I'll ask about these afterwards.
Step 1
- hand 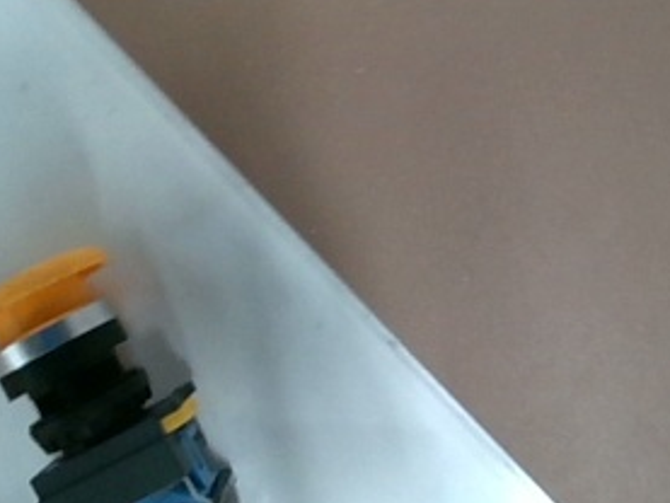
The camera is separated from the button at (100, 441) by 213mm.
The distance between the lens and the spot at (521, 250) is 434mm.
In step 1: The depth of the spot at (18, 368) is 210mm.
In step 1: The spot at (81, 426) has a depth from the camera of 210mm.
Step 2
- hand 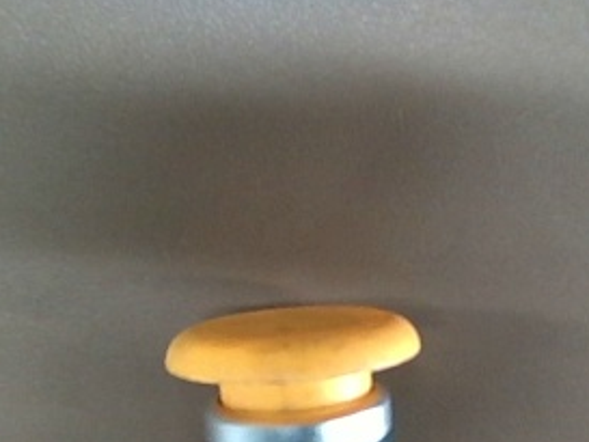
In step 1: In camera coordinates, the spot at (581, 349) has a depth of 431mm.
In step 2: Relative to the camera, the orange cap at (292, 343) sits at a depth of 126mm.
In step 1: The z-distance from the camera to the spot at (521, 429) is 433mm.
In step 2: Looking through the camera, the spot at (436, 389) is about 155mm away.
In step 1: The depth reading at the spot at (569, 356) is 432mm.
